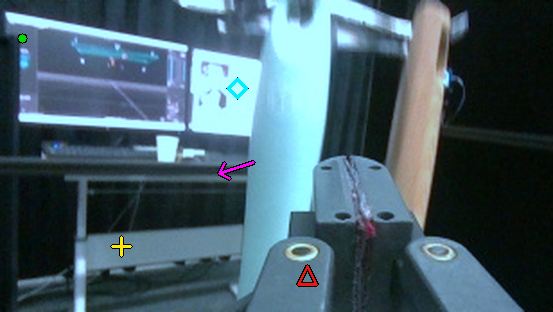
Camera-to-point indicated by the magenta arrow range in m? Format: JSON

{"value_m": 1.2}

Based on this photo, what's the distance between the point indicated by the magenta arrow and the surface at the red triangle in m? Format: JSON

{"value_m": 1.1}

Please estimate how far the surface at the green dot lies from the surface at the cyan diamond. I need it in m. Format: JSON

{"value_m": 0.8}

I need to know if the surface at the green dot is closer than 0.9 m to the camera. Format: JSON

{"value": false}

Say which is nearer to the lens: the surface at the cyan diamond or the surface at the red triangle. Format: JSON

{"value": "surface at the red triangle"}

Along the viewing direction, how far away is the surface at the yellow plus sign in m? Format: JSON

{"value_m": 1.6}

